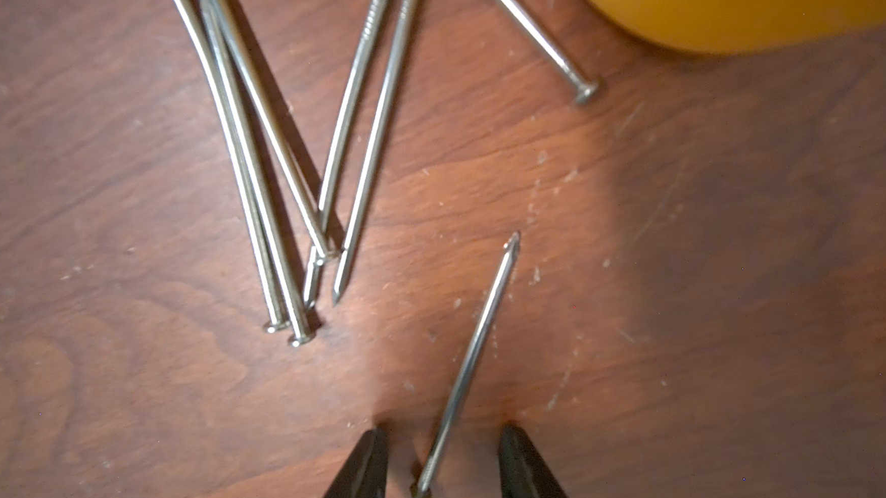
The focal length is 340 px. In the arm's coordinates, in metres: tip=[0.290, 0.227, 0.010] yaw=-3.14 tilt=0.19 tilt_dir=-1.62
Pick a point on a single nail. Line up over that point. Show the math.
Single nail: pixel (471, 363)
Spot straight below the gripper: (448, 451)
Offset right in the image ≈ 0.005 m
Offset up in the image ≈ 0.025 m
Image right, in the arm's axes = (cos(yaw), sin(yaw)) = (cos(-3.14), sin(-3.14)) = (-1.000, -0.002)
Image up, in the arm's axes = (-sin(yaw), cos(yaw)) = (0.002, -1.000)
Move = offset right · image right + offset up · image up = 0.005 · (-1.000, -0.002) + 0.025 · (0.002, -1.000) = (-0.005, -0.025) m
Goal = tip + move = (0.290, 0.227) + (-0.005, -0.025) = (0.285, 0.202) m
Distance to move = √((-0.005)² + (-0.025)²) = 0.025 m
Lined up before moving (within 0.02 m)? 0.025 ≥ 0.02, so no
